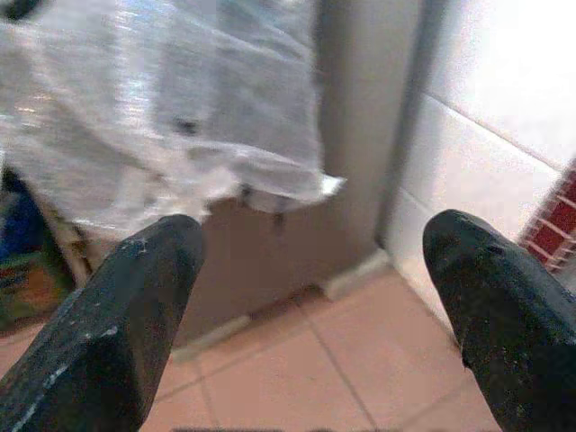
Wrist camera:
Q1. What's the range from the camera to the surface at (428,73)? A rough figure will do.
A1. About 67 cm

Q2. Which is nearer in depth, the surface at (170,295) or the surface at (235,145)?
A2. The surface at (170,295)

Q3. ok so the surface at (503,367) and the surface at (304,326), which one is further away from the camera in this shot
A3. The surface at (304,326)

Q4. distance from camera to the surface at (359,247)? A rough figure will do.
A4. About 88 cm

